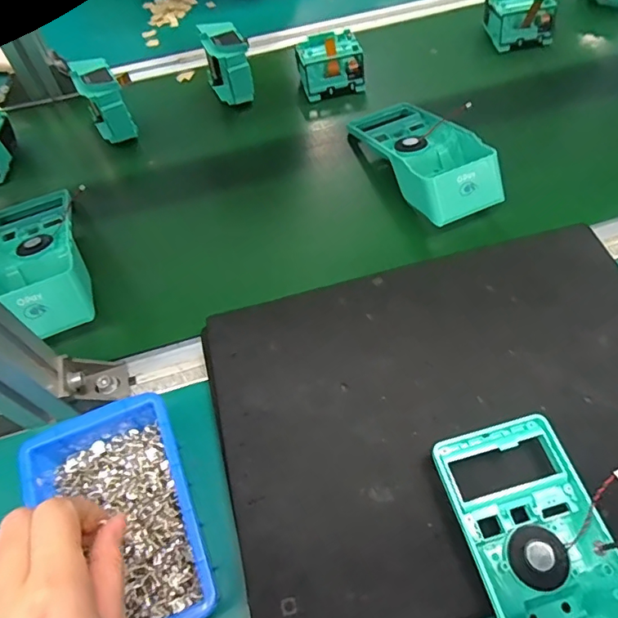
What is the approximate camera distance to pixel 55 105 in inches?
24.94

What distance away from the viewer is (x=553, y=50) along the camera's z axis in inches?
24.22

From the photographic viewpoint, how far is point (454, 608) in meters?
0.29

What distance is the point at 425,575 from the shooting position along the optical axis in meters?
0.30

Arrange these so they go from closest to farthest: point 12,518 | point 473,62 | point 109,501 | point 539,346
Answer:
point 12,518 → point 109,501 → point 539,346 → point 473,62

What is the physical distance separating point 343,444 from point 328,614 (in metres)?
0.10

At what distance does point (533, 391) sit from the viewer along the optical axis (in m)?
0.35

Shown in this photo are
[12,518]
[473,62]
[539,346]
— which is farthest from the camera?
[473,62]

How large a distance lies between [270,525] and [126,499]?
104 mm

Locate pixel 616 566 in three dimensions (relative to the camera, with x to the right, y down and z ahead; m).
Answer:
(0.177, 0.148, 0.280)

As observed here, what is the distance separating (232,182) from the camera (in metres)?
0.57

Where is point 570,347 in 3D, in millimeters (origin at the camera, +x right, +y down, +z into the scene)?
(201, 29, 373)

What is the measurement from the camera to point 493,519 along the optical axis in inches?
11.94

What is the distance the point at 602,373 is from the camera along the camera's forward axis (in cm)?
36.0

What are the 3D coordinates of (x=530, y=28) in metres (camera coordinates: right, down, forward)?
(0.279, -0.353, 0.612)

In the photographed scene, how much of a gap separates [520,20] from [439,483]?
0.58 metres

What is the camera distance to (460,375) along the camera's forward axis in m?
0.36

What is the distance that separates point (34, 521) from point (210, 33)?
1.718ft

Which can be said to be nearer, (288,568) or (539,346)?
(288,568)

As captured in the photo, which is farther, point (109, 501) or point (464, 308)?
point (464, 308)

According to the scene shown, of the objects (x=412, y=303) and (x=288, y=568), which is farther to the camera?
(x=412, y=303)

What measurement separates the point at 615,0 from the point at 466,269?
1.722ft

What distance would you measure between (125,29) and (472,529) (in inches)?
29.84
